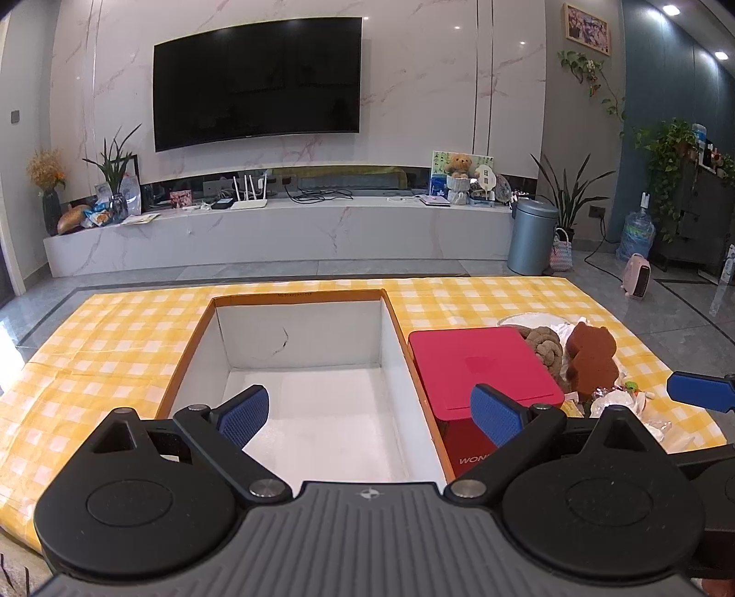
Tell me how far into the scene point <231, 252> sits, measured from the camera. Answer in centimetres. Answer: 180 centimetres
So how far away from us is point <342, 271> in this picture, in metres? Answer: 1.75 metres
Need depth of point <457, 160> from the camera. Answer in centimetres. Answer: 184 centimetres
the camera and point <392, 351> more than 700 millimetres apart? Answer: no
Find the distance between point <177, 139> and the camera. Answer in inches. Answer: 62 inches
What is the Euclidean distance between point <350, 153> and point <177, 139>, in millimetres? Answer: 1026 millimetres
